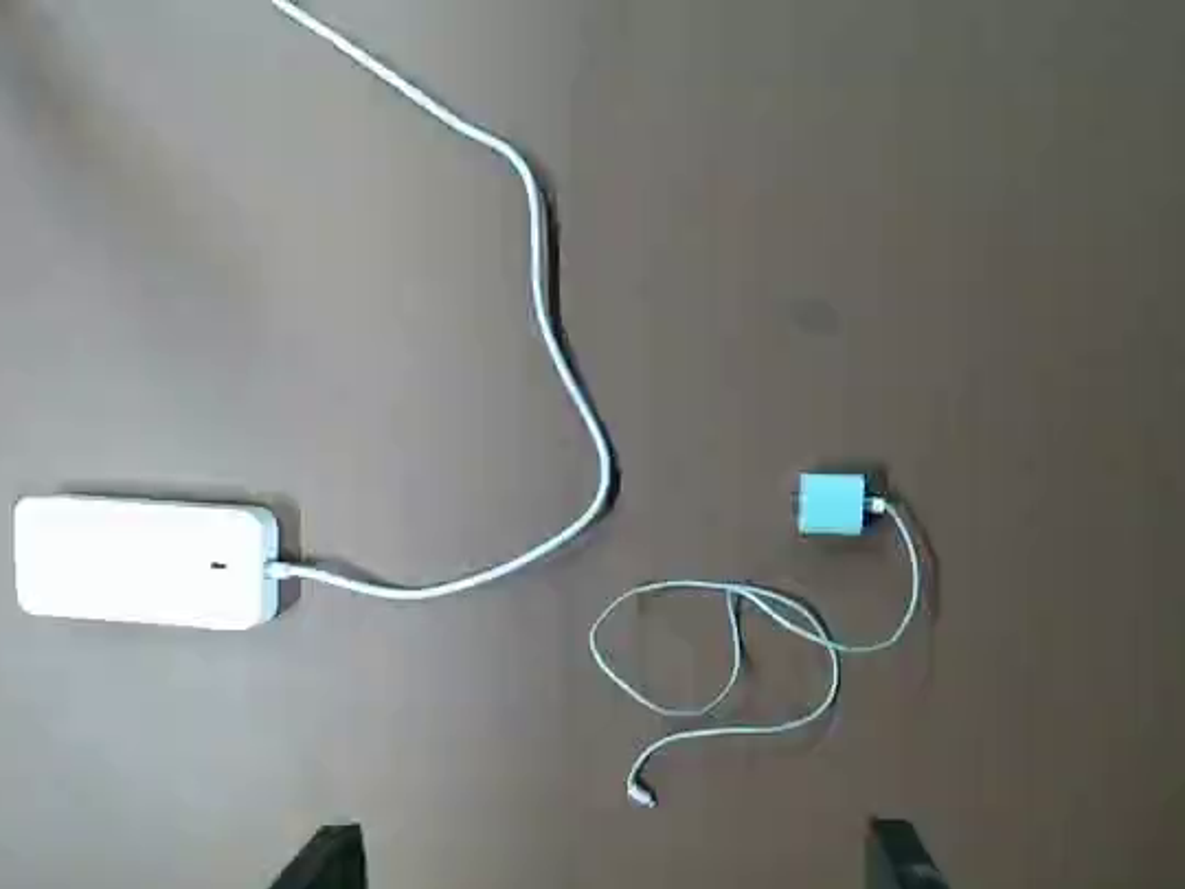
Question: Suppose a detector swapped the horizontal pixel positions of the small teal charger cube at (830, 494) and the phone charger, with x growing rightward. Would the x-value it gives the small teal charger cube at (830, 494) be too small or too large?
Answer: too small

Question: If one person said the small teal charger cube at (830, 494) is left of the phone charger and another said the phone charger is left of the small teal charger cube at (830, 494), which claim would be wrong, the second claim or the first claim?
Answer: the first claim

Question: If the phone charger rested centered on top of the small teal charger cube at (830, 494), would it hide the small teal charger cube at (830, 494) from a camera looking straight down?
Answer: yes

Question: To fill a windowsill from end to end, which would you need a greater number of, the small teal charger cube at (830, 494) or the phone charger?
Answer: the small teal charger cube

